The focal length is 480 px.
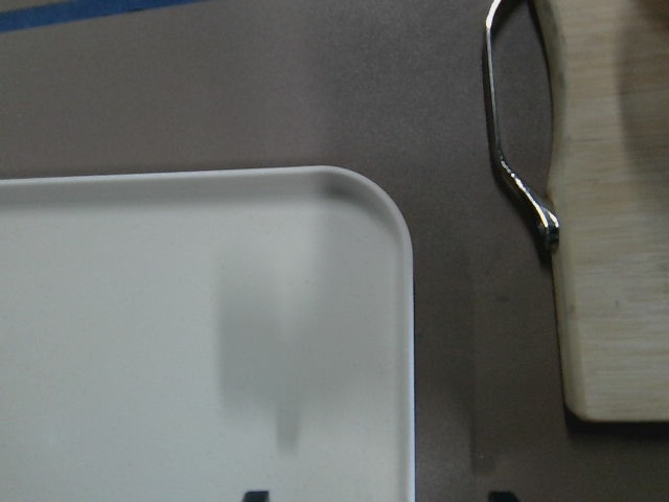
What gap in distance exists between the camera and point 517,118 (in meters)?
0.175

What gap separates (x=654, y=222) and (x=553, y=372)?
0.060m

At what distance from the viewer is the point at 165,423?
7.57 inches

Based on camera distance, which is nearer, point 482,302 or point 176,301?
point 482,302

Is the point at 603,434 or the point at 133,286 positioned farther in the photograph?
the point at 133,286

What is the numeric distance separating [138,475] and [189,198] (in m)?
0.113

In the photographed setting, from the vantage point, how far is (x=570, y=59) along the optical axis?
16.4 cm

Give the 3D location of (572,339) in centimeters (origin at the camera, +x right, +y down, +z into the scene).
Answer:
(7.8, 3.0, 16.0)

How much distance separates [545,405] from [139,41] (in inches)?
8.53

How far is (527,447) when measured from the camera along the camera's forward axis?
16.7cm

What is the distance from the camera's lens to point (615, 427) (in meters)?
0.163

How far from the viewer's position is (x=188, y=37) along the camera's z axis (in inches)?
8.00

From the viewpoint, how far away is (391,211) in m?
0.179

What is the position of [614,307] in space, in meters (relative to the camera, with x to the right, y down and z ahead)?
(0.090, 0.019, 0.157)

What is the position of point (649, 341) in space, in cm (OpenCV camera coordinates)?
(10.0, 2.9, 15.4)

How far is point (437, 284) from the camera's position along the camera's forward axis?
0.176 meters

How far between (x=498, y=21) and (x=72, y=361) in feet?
0.710

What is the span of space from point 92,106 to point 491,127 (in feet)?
0.549

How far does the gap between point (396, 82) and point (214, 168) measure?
8.0 centimetres

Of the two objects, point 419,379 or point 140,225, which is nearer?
point 419,379

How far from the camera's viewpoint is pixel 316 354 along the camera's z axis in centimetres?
18.3
